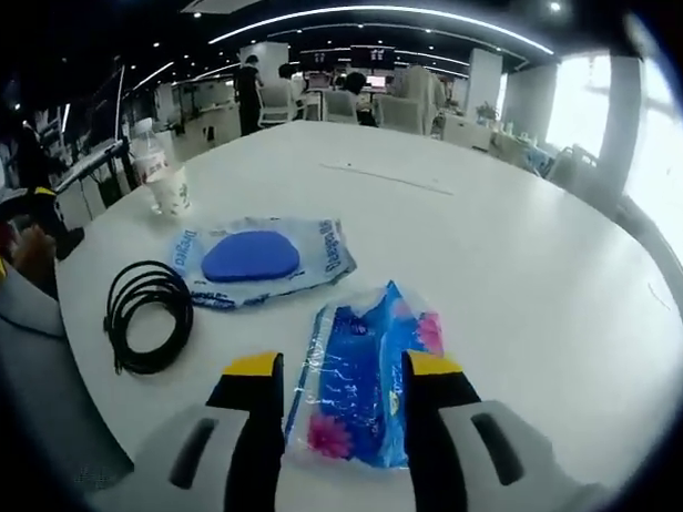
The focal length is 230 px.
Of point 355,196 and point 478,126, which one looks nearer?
point 355,196

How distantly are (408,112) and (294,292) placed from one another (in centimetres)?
208.3

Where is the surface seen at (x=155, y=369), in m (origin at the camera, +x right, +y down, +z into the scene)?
(-0.164, 0.101, 0.139)

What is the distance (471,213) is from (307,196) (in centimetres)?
29.1

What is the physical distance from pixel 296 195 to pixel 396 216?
0.17m

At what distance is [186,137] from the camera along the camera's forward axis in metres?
3.95

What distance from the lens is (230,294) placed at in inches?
8.44

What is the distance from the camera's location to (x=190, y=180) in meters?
0.45

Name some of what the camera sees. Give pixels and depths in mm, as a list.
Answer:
- white tabletop [516, 259]: 276 mm

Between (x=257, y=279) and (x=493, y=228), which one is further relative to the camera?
(x=493, y=228)

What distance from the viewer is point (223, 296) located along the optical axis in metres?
0.21

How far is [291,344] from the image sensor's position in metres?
0.18

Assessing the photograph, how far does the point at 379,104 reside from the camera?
181.6cm

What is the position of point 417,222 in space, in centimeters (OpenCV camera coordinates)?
(11.3, -5.0, 33.4)

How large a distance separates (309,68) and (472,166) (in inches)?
136.81

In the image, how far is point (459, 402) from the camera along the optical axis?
0.06 meters

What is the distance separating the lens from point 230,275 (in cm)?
22.2

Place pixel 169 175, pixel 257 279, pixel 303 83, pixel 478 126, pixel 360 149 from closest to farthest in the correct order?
pixel 257 279
pixel 169 175
pixel 360 149
pixel 478 126
pixel 303 83
